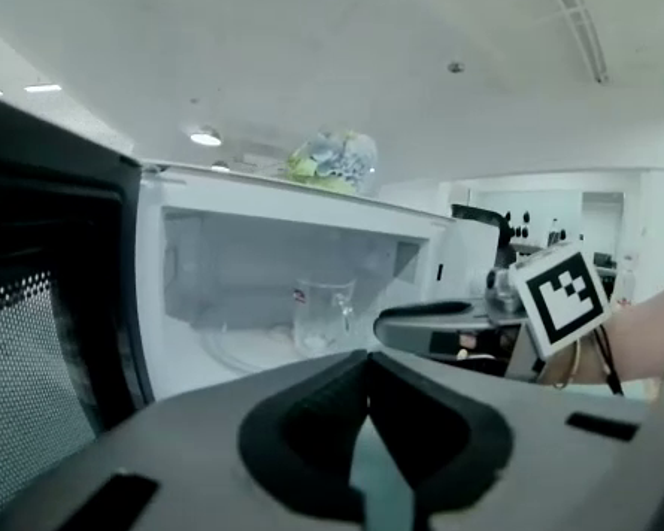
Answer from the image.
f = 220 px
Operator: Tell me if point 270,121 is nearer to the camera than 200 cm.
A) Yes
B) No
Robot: B
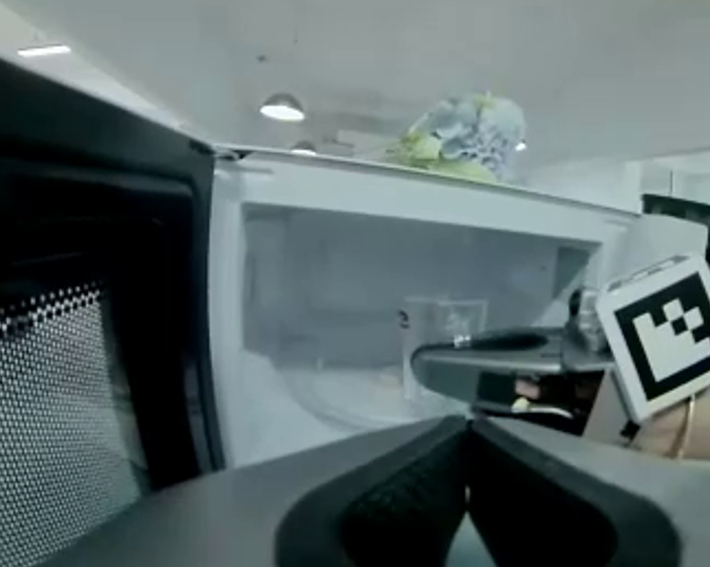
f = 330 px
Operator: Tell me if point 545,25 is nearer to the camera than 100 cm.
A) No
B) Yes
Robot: A
